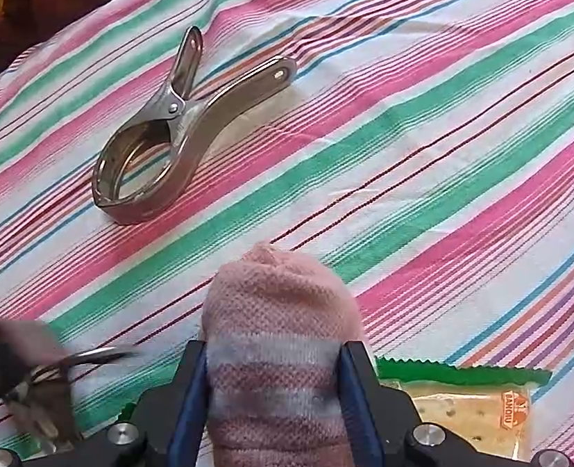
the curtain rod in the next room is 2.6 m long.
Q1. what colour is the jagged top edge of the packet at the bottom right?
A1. the jagged top edge of the packet is green.

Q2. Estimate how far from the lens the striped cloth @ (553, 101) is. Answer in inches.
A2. 6.6

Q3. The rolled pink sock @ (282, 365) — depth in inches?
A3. 4.2

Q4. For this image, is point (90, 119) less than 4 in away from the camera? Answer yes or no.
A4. no

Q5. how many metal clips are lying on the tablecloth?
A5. there is one metal clip on the tablecloth.

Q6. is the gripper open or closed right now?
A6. closed around an item

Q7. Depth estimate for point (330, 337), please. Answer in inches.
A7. 4.4

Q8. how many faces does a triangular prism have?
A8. five faces

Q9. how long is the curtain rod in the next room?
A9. the curtain rod is 2.6 m long.

